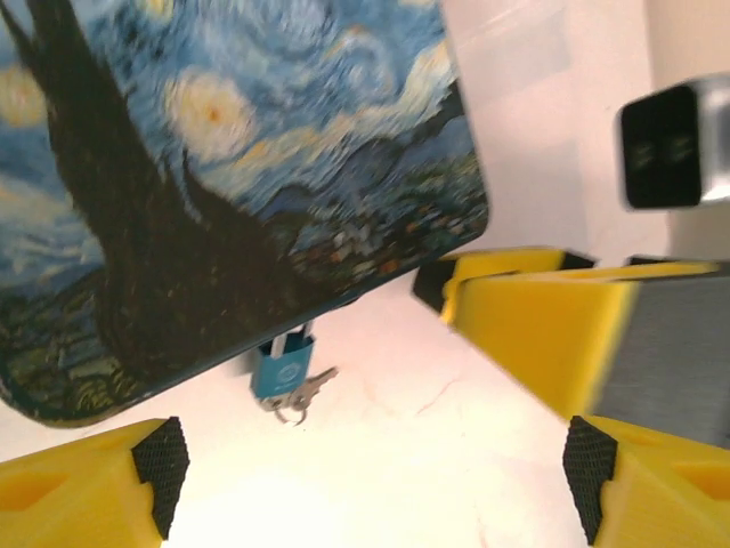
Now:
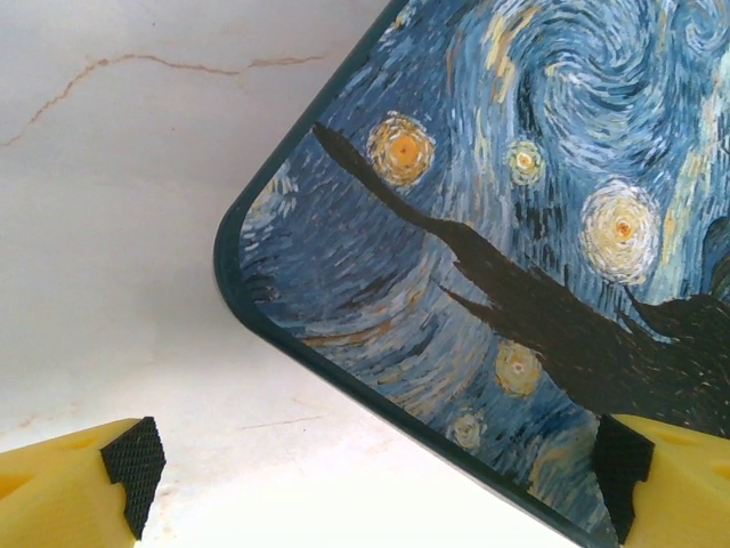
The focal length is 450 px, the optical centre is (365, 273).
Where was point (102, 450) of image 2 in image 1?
on the gripper
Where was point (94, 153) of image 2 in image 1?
out of view
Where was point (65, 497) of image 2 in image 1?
on the gripper
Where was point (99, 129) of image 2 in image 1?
out of view
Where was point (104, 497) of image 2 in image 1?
on the gripper
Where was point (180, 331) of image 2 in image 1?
out of view
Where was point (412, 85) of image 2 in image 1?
out of view
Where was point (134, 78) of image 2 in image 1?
out of view
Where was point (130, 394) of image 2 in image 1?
out of view
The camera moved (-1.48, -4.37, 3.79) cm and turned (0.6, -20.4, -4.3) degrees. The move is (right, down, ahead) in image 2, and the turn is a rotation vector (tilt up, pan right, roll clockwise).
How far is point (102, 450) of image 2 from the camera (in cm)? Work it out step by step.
In image 1: it moves with the camera, so can't triangulate
Depth by eye ≈ 7.6 cm
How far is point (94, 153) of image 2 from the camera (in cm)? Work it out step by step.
In image 1: out of view, so can't triangulate
Depth by eye ≈ 12.9 cm
